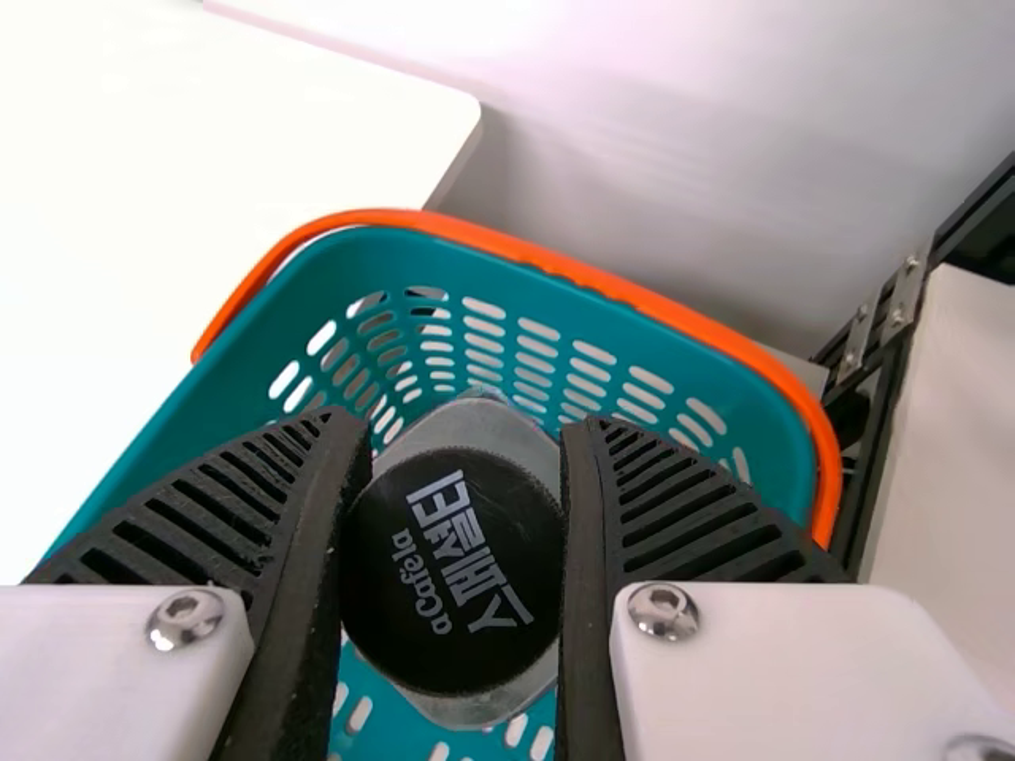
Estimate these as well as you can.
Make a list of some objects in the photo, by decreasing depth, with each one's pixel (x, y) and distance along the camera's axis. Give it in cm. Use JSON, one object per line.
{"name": "black metal frame", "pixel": [855, 420], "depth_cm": 38.7}
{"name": "teal plastic basket", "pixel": [387, 321], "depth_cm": 37.3}

